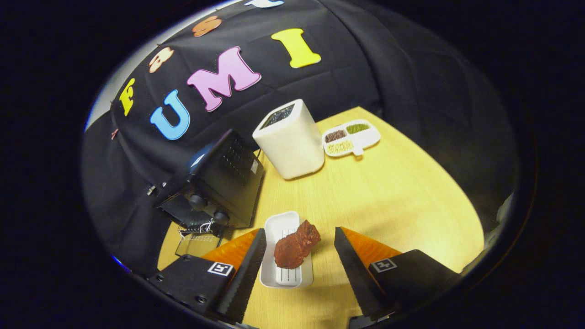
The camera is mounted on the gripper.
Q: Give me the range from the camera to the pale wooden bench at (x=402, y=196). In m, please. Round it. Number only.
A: 0.20
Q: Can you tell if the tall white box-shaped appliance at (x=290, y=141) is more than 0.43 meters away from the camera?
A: no
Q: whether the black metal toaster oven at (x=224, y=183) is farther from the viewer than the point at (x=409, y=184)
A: yes
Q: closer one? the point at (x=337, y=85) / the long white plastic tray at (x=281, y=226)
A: long white plastic tray at (x=281, y=226)
